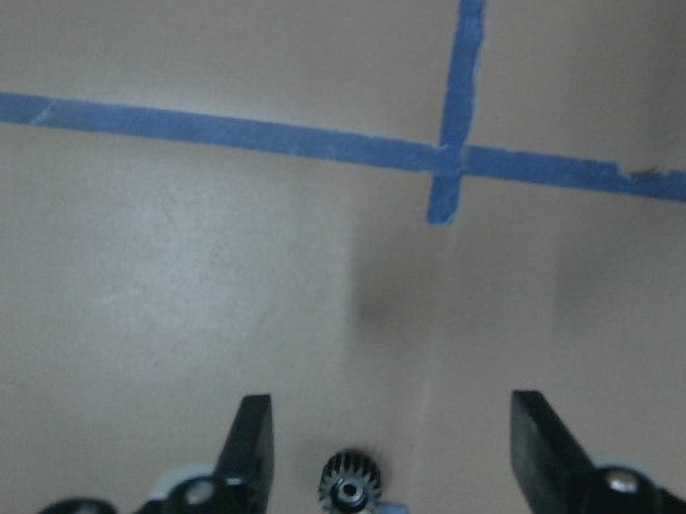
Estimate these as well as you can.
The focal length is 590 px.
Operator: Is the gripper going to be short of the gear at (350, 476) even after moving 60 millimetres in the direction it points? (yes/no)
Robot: No.
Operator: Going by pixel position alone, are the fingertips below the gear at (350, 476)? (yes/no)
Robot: No.
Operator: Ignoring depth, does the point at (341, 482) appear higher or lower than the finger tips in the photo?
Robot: Lower.
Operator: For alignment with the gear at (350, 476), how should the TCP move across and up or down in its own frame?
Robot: Left: 10 millimetres / down: 40 millimetres.
